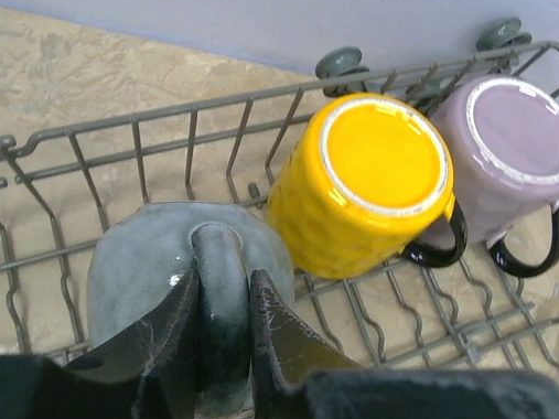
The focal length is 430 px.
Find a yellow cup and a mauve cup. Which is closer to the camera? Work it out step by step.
Yellow cup: pixel (367, 178), depth ≈ 21.1 cm
Mauve cup: pixel (514, 143), depth ≈ 23.5 cm
Depths: 21.1 < 23.5
Closer to the camera: yellow cup
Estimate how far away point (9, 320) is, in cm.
24.5
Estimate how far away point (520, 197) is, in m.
0.229
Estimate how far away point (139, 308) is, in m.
0.144
